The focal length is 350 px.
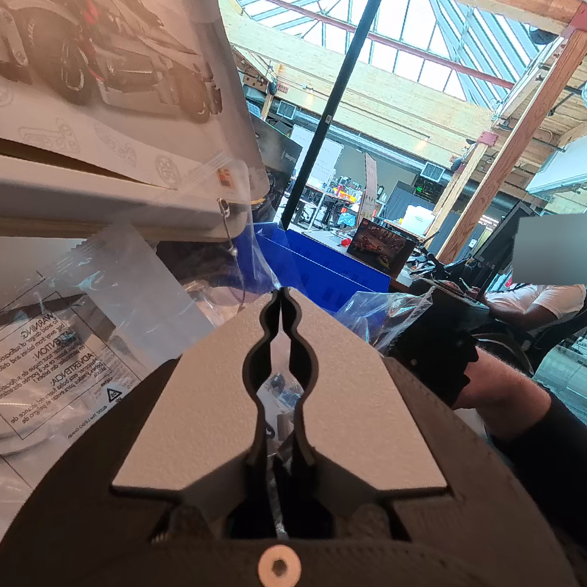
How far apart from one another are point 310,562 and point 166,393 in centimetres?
5.0

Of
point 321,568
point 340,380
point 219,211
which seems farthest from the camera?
point 219,211

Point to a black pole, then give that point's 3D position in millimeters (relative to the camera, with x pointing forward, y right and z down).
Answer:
(343, 71), at (1525, 198, -891)

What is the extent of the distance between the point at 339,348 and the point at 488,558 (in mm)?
56

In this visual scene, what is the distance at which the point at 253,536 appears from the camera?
16.1 cm

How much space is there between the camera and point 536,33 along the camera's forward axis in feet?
12.835

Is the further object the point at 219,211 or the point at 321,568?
the point at 219,211

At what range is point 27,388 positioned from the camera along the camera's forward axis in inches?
9.47

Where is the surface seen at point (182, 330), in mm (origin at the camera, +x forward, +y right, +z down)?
(193, -63, 22)

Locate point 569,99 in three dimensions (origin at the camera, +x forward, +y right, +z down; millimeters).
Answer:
(5040, 3662, -2530)

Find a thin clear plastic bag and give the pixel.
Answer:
[277, 398]

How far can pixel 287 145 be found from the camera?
689 mm

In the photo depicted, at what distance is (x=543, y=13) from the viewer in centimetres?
347.0

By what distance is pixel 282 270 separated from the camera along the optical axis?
1.937ft

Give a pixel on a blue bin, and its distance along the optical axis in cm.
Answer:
(316, 268), 57.2 cm

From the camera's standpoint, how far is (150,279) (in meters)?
0.189

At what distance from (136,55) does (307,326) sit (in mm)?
207

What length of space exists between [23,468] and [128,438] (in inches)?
7.66

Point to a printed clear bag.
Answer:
(25,362)

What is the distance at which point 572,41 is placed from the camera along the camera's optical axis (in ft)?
11.131
